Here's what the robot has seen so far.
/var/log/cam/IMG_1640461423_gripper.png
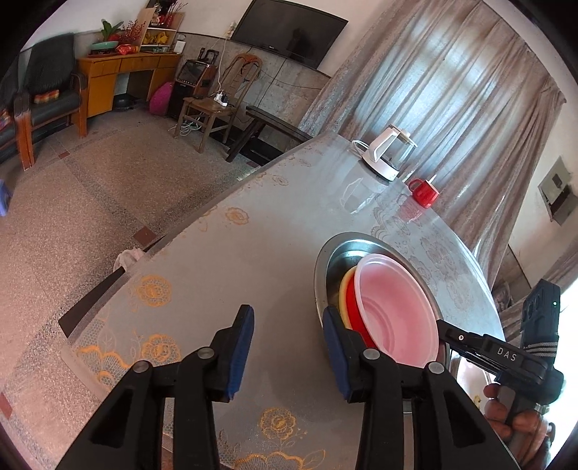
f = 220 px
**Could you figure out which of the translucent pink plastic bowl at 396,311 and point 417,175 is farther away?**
point 417,175

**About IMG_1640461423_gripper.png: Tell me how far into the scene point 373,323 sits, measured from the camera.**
approx. 19.6 cm

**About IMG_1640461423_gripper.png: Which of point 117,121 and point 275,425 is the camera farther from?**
point 117,121

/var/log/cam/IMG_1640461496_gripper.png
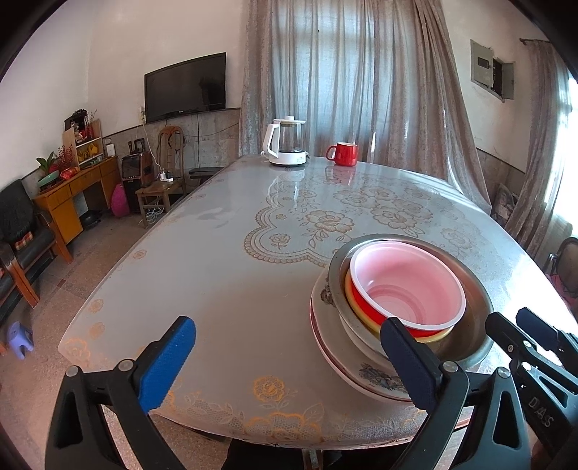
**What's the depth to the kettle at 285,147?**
approx. 69.9 cm

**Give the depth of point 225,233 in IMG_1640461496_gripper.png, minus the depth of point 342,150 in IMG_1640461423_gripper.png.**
-26.4 cm

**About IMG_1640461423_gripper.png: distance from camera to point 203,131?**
approx. 194.9 cm

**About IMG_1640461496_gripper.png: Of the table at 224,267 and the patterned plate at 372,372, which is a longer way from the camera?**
the table

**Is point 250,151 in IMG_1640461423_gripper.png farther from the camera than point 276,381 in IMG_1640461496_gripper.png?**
yes

